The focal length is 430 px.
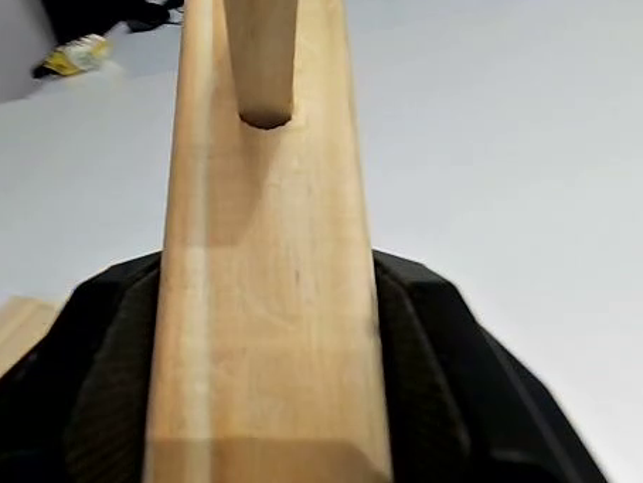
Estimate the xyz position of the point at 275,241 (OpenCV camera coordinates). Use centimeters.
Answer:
(-0.9, 0.0, 8.3)

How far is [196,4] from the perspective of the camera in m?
0.105

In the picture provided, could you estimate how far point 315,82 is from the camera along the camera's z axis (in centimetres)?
9.6

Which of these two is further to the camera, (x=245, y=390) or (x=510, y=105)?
(x=510, y=105)

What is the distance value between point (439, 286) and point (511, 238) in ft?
0.587

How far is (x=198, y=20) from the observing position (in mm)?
103

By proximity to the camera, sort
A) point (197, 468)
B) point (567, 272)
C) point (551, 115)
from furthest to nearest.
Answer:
point (551, 115) > point (567, 272) > point (197, 468)

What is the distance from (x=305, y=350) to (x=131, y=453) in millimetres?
33

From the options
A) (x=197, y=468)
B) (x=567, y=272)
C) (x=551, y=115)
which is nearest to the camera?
(x=197, y=468)

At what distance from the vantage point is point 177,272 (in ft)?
0.265

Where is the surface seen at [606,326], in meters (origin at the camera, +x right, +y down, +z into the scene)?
(0.119, 0.036, 0.194)

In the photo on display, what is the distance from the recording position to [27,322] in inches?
10.33

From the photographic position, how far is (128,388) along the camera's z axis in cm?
7.0

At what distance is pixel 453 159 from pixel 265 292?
0.809 feet

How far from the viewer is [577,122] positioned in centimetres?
29.0

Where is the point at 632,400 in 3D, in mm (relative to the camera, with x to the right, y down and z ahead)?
(115, 59, 172)

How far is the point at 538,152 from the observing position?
0.918ft

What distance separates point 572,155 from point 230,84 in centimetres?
24.3

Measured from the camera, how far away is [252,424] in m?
0.071

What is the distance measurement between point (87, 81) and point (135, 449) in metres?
0.744

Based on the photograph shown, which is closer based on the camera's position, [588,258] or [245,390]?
[245,390]

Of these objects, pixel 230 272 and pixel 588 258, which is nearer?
pixel 230 272

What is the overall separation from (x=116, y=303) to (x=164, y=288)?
0.010 meters
